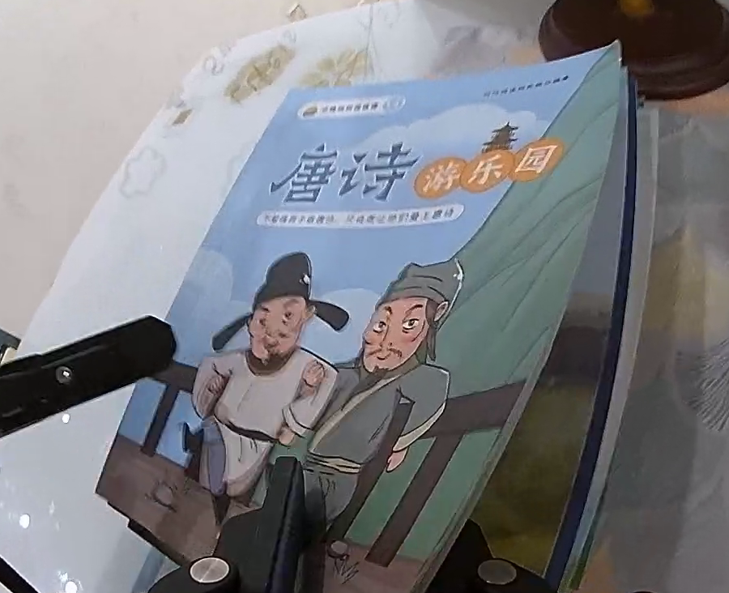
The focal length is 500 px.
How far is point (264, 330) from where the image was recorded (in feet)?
0.540

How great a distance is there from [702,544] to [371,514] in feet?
0.388

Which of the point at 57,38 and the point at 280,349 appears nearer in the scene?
the point at 280,349

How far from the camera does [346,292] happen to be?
0.156m

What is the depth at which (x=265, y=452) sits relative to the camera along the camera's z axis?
0.140 metres

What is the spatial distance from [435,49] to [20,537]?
48.1 cm

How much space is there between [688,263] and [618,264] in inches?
2.71

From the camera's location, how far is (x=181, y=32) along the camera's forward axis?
4.185 ft

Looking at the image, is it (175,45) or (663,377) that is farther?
(175,45)

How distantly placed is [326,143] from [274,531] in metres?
0.163

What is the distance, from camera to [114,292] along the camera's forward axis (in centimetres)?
37.0

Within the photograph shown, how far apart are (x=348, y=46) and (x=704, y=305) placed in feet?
1.161

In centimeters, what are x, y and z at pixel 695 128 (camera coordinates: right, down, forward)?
(16.5, -8.7, 19.9)

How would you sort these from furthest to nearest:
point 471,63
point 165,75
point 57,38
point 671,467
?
point 165,75, point 57,38, point 471,63, point 671,467

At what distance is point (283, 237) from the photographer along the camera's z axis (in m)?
0.185

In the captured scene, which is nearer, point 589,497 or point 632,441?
point 589,497

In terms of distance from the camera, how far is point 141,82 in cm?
121.0

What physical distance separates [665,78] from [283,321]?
0.235 m

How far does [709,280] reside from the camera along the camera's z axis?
0.163 metres

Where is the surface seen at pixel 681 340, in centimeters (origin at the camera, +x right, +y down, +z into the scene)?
(11.9, 1.4, 15.8)

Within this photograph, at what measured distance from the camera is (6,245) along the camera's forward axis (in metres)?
1.000

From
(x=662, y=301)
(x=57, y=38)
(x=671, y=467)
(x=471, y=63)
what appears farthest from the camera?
(x=57, y=38)

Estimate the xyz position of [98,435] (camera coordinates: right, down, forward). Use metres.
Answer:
(-0.176, 0.089, 0.286)
